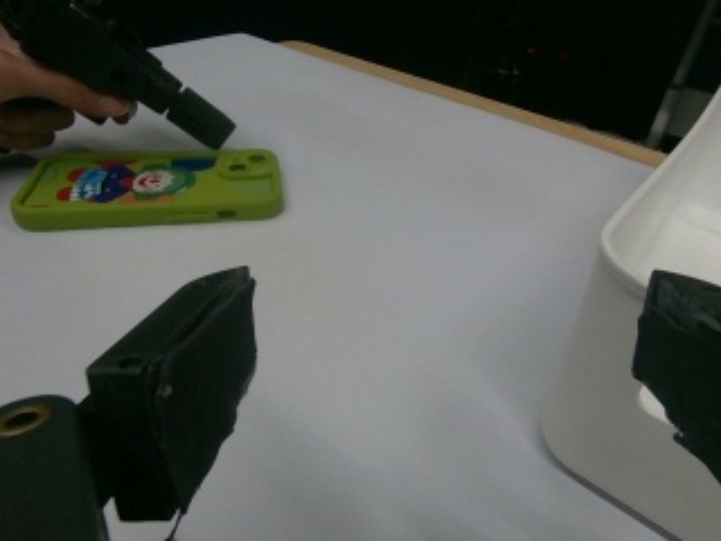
> How far back from the lens is the spot at (580, 454) (inches)? Return JSON.
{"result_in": 6.8}
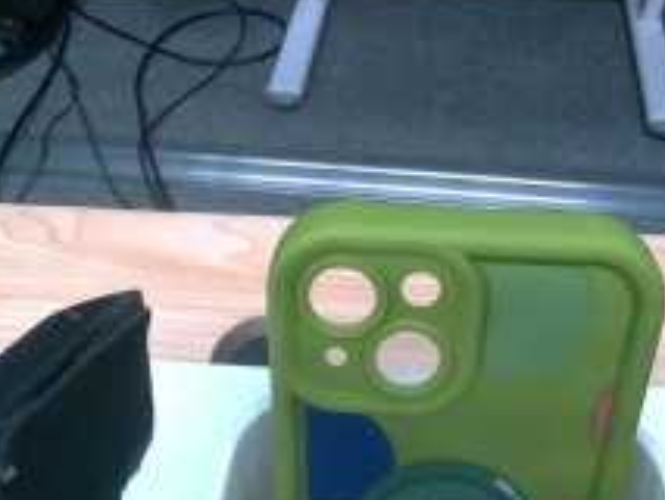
> How far back from the lens is the spot at (616, 348) (inches)? Return JSON.
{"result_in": 5.1}
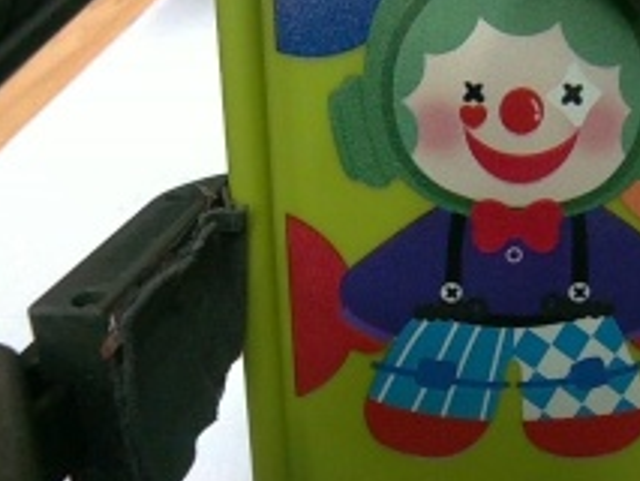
> How far back from the lens is the spot at (461, 214) (inches)? Return JSON.
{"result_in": 3.0}
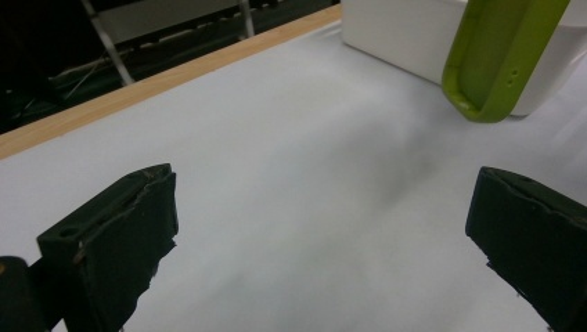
> How far back from the lens is the spot at (146, 121) (inches)? Return JSON.
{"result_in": 13.5}
